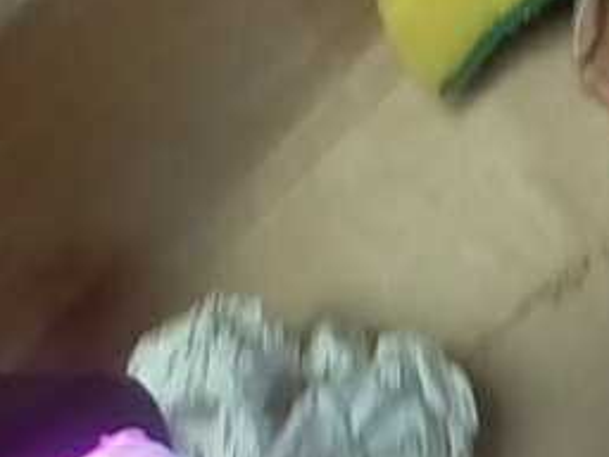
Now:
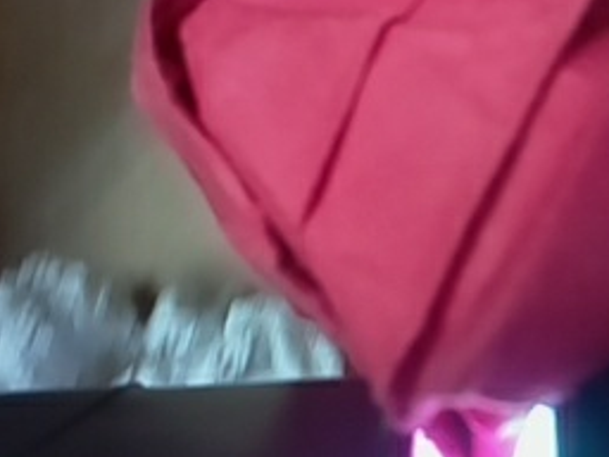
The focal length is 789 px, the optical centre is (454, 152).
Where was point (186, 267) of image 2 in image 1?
[312, 306]
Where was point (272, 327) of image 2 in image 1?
[416, 356]
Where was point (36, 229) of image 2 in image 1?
[172, 270]
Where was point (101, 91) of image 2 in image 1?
[237, 145]
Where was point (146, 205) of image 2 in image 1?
[273, 247]
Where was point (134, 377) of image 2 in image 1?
[312, 390]
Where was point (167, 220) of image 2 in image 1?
[293, 260]
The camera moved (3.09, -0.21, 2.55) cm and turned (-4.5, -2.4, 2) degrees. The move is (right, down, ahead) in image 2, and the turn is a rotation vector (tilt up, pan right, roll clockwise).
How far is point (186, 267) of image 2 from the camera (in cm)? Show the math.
Same point in image 1: (312, 306)
Lens distortion: small
Corrected for the turn = (312, 306) rotated by (4.5, 2.4, -2) degrees = (352, 246)
Shift in x = 352 - 186 = 166 px
Pixels from centre = 352 - 454 = -102 px
Depth = (focal length * move right - pixels from centre * move ahead) / shift = (789 * 3.09 - (-102) * 2.55) / 166 = (2438.01 - (-260.1)) / 166 = 2698.11 / 166 = 16.3 cm
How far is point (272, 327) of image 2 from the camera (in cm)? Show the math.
Same point in image 1: (416, 356)
Lens distortion: small
Corrected for the turn = (416, 356) rotated by (4.5, 2.4, -2) degrees = (455, 292)
Shift in x = 455 - 272 = 183 px
Pixels from centre = 455 - 454 = 1 px
Depth = (focal length * move right - pixels from centre * move ahead) / shift = (789 * 3.09 - 1 * 2.55) / 183 = (2438.01 - 2.55) / 183 = 2435.46 / 183 = 13.3 cm
